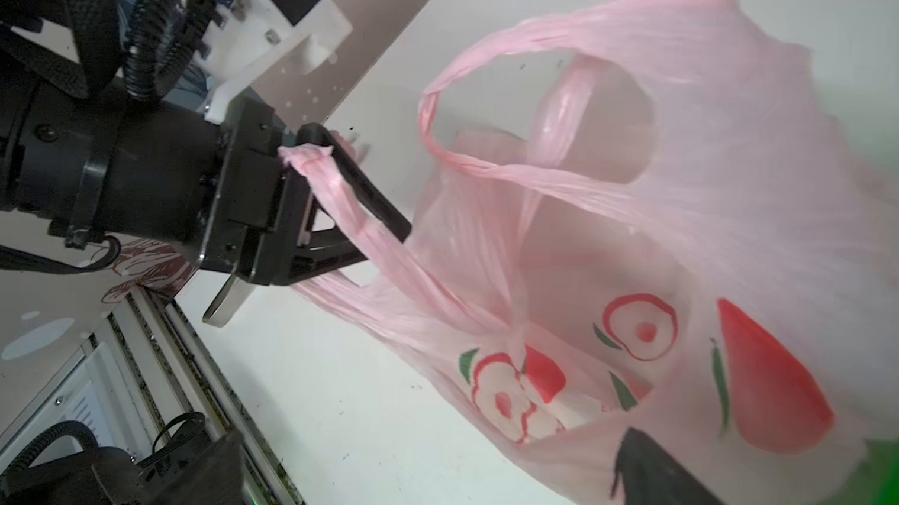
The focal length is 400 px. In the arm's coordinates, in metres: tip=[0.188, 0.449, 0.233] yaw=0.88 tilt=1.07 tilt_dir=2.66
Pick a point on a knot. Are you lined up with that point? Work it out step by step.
Knot: pixel (302, 158)
Where the gripper would land if lowered straight down: (550, 479)
Error right in the image ≈ -0.049 m
Error up in the image ≈ 0.093 m
Image right, in the arm's axes = (cos(yaw), sin(yaw)) = (cos(0.88), sin(0.88)) = (0.637, 0.771)
Image up, in the arm's axes = (-sin(yaw), cos(yaw)) = (-0.771, 0.637)
Move = error right × image right + error up × image up = -0.049 × (0.637, 0.771) + 0.093 × (-0.771, 0.637) = (-0.103, 0.021) m
Goal = tip + move = (0.188, 0.449) + (-0.103, 0.021) = (0.085, 0.470) m
Distance to move = √((-0.103)² + 0.021²) = 0.105 m
Lined up (within 0.02 m)? 0.105 ≥ 0.02, so no
